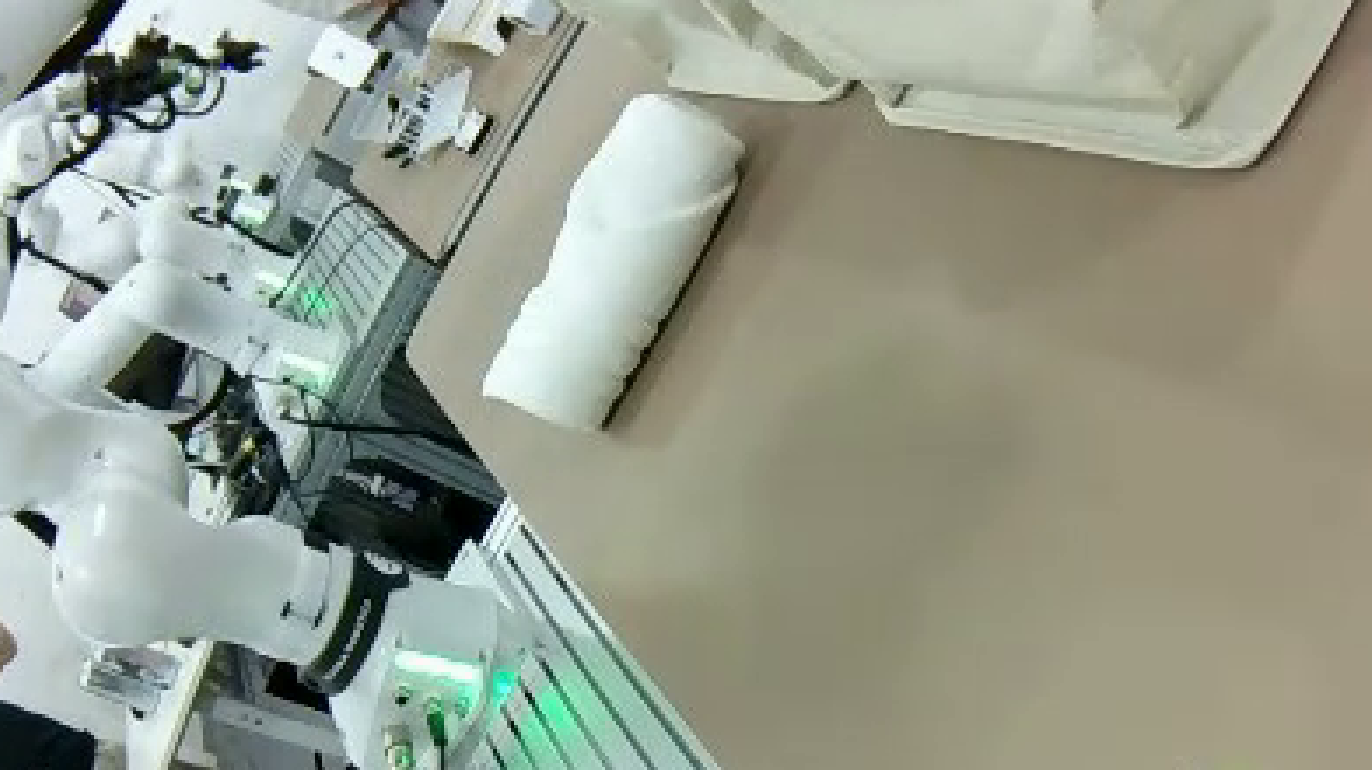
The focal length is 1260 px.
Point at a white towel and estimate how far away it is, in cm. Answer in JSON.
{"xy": [645, 204], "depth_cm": 72.8}
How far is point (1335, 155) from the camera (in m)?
0.426
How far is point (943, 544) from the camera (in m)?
0.506
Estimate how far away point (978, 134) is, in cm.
58.2
